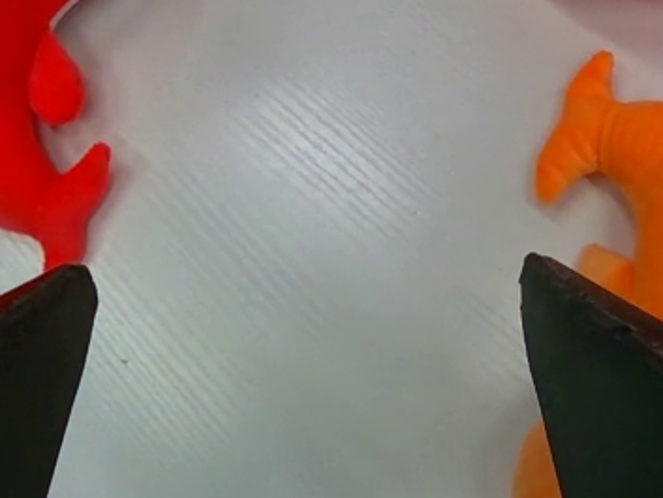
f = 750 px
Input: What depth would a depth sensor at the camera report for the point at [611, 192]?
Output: The point at [611, 192] appears at a camera distance of 305 mm.
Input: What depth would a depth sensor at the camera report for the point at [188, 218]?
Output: The point at [188, 218] appears at a camera distance of 332 mm.
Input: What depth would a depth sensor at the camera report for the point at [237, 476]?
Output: The point at [237, 476] appears at a camera distance of 313 mm.
